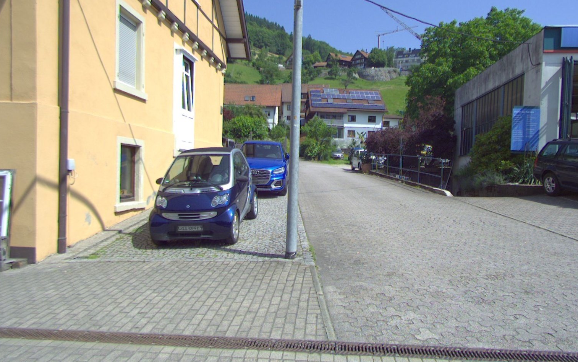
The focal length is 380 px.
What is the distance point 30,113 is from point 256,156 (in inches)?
245

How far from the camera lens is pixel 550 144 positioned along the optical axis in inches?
417

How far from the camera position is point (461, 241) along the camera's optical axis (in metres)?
6.14

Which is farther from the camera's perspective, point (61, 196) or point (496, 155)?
point (496, 155)

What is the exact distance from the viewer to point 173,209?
20.4 ft

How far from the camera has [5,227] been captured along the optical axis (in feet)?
18.5

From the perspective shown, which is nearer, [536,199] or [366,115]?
[536,199]

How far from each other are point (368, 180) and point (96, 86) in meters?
11.2

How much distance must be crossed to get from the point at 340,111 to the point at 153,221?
221 ft

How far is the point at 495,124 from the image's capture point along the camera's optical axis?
14619mm

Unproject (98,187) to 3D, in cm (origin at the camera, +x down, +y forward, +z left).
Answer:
(12, 723, 360)

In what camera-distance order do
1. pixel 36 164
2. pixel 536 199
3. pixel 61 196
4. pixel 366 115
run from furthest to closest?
pixel 366 115, pixel 536 199, pixel 61 196, pixel 36 164

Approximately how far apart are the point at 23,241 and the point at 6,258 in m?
0.31

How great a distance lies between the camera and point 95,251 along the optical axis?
21.2 ft

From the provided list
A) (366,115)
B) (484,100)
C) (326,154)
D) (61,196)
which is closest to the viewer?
(61,196)

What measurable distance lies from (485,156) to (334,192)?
6.55 meters

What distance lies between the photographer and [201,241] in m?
6.65

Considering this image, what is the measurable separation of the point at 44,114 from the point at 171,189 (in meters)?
2.15

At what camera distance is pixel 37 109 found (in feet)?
18.8

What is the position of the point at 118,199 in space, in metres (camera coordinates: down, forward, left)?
(0.36, 7.89, 3.52)

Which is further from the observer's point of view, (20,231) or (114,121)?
(114,121)

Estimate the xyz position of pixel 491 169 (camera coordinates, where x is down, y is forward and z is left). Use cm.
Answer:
(-39, 1345, -723)

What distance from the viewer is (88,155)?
6.91 m
